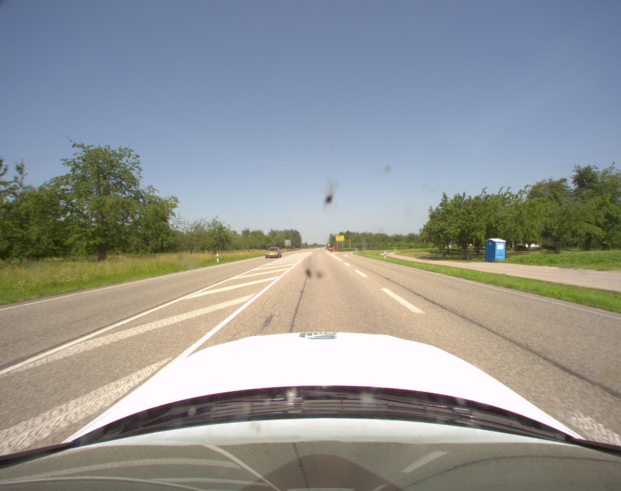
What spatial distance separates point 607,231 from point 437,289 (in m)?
44.2

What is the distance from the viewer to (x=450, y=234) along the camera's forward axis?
25.0 meters

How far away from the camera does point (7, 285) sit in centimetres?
868

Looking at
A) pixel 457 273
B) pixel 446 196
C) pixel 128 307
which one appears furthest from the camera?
pixel 446 196

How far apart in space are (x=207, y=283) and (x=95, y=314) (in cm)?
471

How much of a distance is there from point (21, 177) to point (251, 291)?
2561 centimetres

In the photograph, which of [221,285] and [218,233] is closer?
[221,285]

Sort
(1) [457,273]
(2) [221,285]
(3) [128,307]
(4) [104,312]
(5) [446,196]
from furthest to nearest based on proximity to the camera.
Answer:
(5) [446,196], (1) [457,273], (2) [221,285], (3) [128,307], (4) [104,312]

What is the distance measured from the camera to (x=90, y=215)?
17685 mm

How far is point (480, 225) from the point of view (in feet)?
78.4

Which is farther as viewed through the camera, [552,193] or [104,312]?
[552,193]

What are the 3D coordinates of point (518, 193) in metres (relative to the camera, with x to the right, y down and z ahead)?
(24.90, -6.10, 28.42)

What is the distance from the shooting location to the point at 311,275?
11996 mm

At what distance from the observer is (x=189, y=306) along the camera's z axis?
5902 millimetres

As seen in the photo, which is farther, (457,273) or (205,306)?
(457,273)

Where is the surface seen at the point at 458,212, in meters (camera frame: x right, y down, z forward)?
(15.86, -3.43, 25.71)

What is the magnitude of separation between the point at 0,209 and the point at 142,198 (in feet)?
33.6

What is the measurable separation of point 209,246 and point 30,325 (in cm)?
3946

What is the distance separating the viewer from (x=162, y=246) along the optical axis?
3328 cm

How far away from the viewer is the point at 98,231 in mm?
19292

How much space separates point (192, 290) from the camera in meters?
8.27

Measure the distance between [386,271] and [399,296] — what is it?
6.82 m

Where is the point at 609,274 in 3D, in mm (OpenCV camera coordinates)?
(15703, 1596, 12364)
